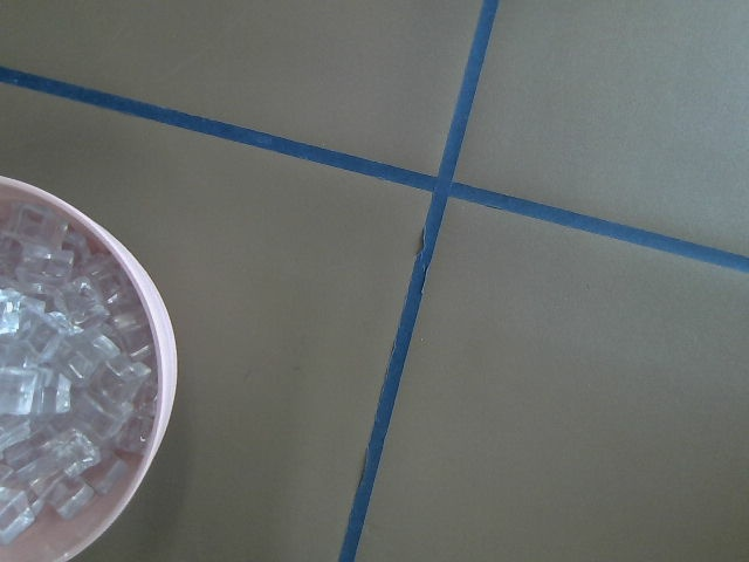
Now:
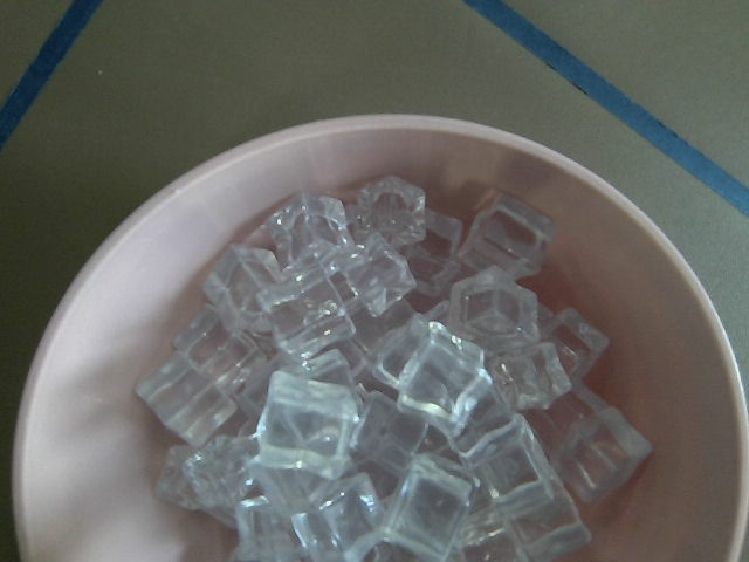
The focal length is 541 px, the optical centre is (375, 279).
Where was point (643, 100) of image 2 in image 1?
[168, 105]
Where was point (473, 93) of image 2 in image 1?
[58, 143]
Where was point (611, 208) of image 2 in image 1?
[16, 189]
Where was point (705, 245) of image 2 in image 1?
[248, 180]
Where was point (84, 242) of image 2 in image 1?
out of view
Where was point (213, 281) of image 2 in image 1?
out of view
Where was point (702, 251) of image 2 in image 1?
[248, 184]
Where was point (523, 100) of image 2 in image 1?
[91, 135]
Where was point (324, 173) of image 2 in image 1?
out of view
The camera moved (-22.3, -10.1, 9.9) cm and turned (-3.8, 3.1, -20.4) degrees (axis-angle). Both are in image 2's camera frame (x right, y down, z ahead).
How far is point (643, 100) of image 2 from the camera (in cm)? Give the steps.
Same point in image 1: (168, 105)
Lens distortion: small
With the camera's turn undone = (168, 105) rotated by (3.8, -3.1, 20.4) degrees = (212, -9)
Parallax in x = 212 - 643 = -431 px
Pixels from centre = 212 - 375 = -163 px
Depth = (focal length * move right - pixels from centre * move ahead) / parallax = (541 * (-22.3) - (-163) * 9.9) / (-431) = (-12064.3 - (-1613.7)) / (-431) = -10450.6 / (-431) = 24.2 cm
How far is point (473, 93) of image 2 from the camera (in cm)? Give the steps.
Same point in image 1: (58, 143)
Lens distortion: small
With the camera's turn undone = (58, 143) rotated by (3.8, -3.1, 20.4) degrees = (88, -14)
Parallax in x = 88 - 473 = -385 px
Pixels from centre = 88 - 375 = -287 px
Depth = (focal length * move right - pixels from centre * move ahead) / parallax = (541 * (-22.3) - (-287) * 9.9) / (-385) = (-12064.3 - (-2841.3)) / (-385) = -9223 / (-385) = 24.0 cm
